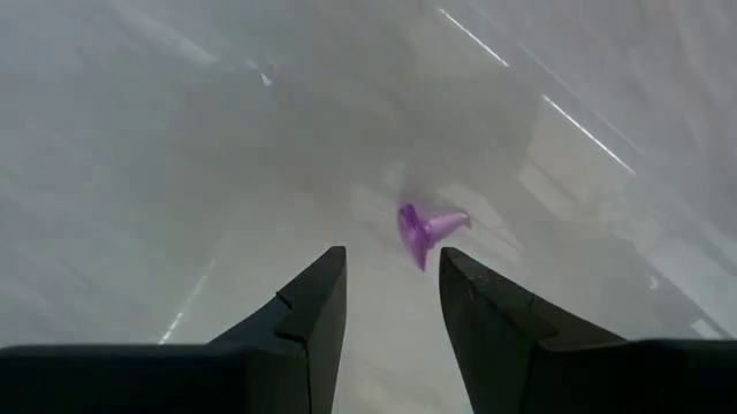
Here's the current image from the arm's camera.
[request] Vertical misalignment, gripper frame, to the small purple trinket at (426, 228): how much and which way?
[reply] Up by 6 mm.
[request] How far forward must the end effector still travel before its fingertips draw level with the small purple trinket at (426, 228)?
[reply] Approx. 17 mm.
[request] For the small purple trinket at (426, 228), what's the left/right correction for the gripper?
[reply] Right by 10 mm.
